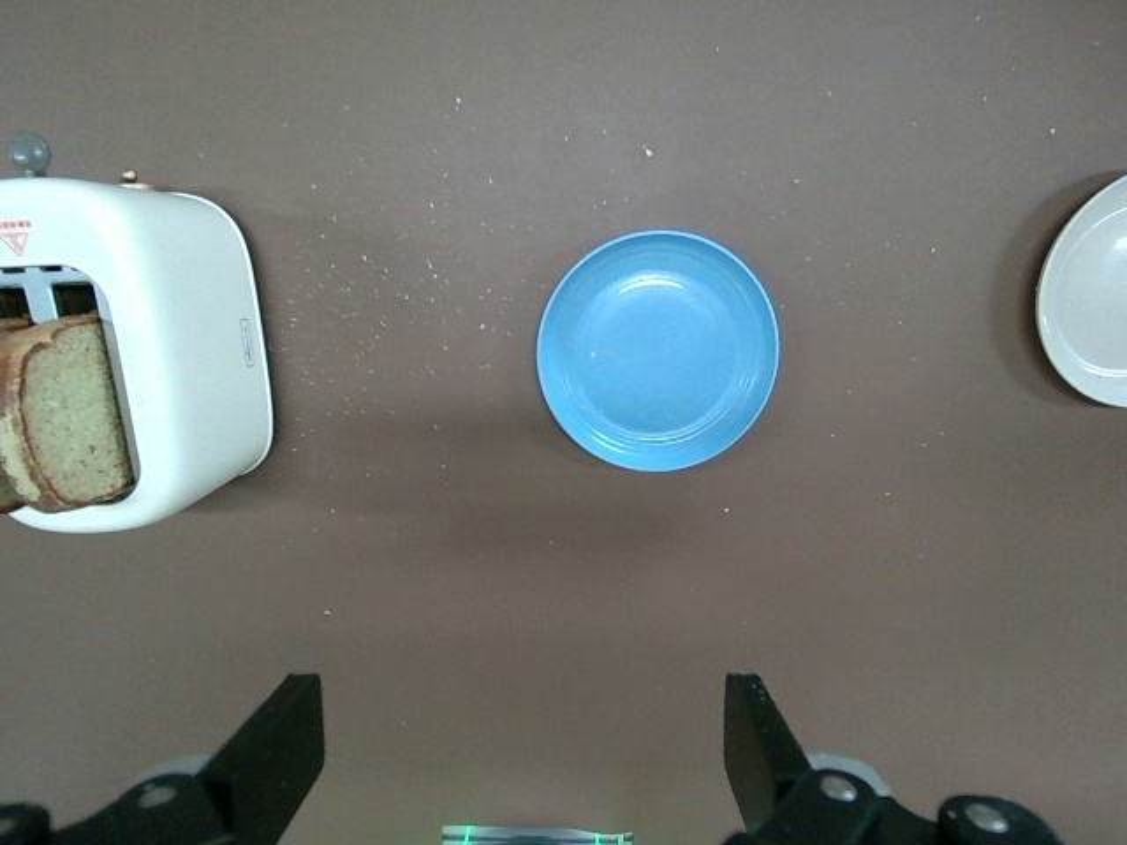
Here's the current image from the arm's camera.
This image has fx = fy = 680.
Prompt: Would the white toaster get closer to the centre if the camera's view shifted right?
Response: no

Prompt: Measured horizontally, which side edge of the photo is a shorter distance from the white toaster: right or left?
Response: left

